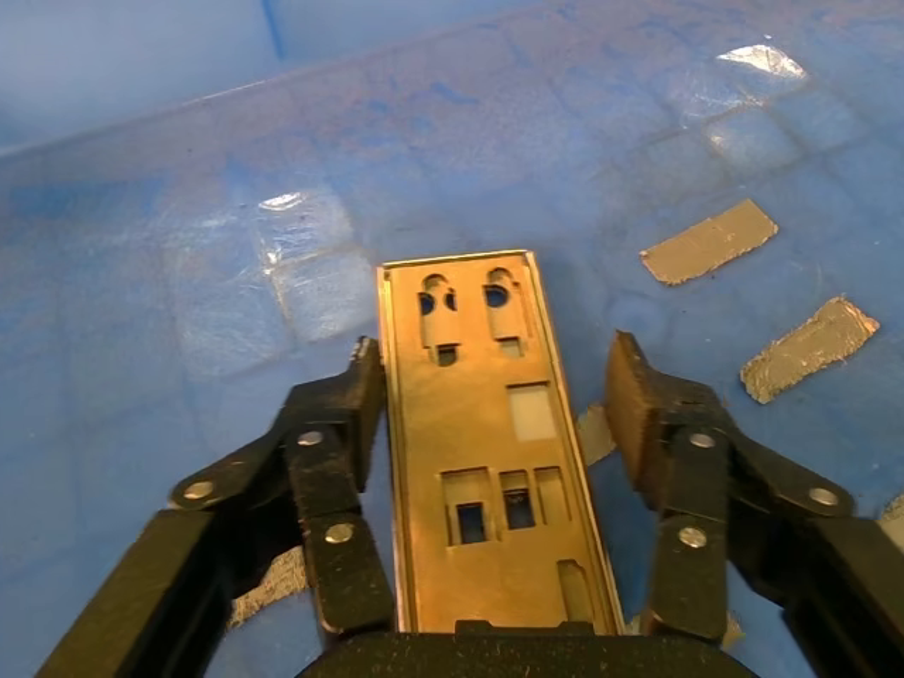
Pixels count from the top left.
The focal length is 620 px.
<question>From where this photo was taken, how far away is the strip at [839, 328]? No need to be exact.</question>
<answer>7 in</answer>
